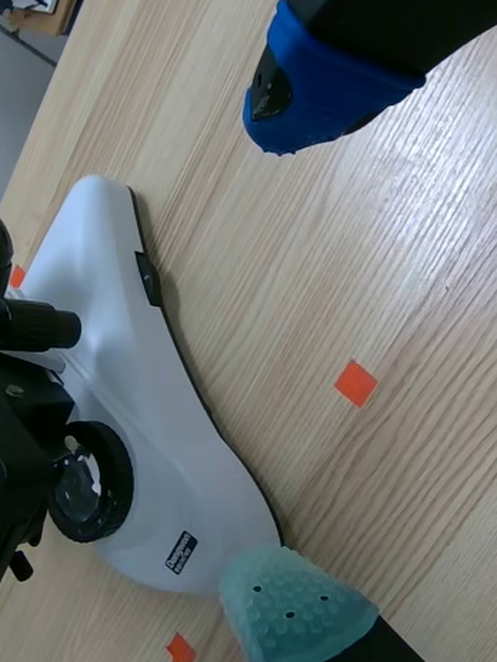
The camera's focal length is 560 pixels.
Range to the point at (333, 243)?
12.8 in
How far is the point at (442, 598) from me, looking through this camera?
10.9 in
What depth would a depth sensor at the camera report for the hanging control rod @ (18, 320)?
11.0 in
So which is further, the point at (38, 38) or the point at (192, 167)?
the point at (38, 38)
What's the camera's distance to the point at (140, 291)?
14.8 in
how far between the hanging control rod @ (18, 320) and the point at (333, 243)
7.0 in
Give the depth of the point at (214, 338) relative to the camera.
14.6 in
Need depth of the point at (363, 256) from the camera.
12.3 in
